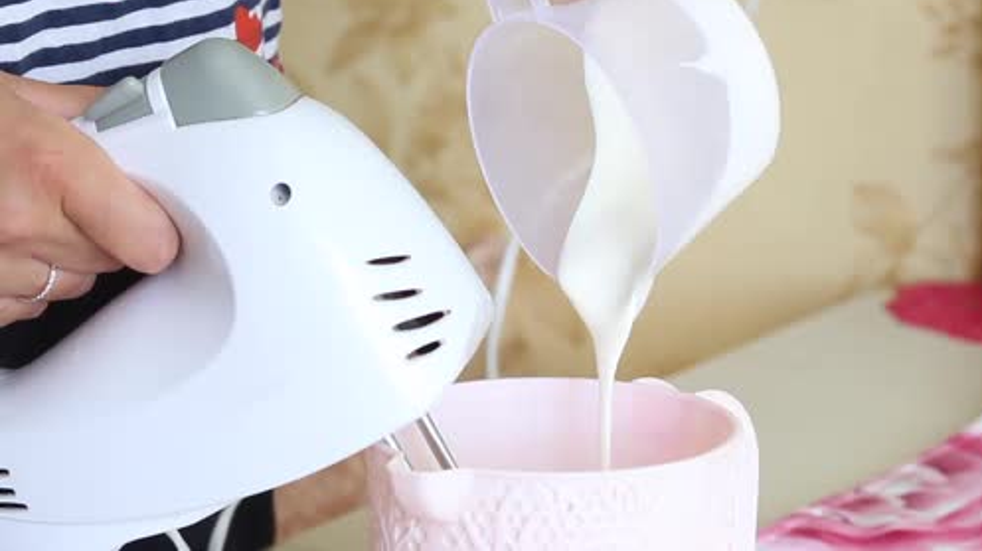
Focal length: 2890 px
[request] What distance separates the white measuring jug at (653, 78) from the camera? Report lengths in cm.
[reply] 107.0cm
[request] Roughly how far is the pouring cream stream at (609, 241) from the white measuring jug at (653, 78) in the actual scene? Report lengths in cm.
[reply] 8.1cm
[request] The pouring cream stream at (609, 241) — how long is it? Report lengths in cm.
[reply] 15.1cm
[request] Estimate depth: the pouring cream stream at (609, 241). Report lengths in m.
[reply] 1.122m
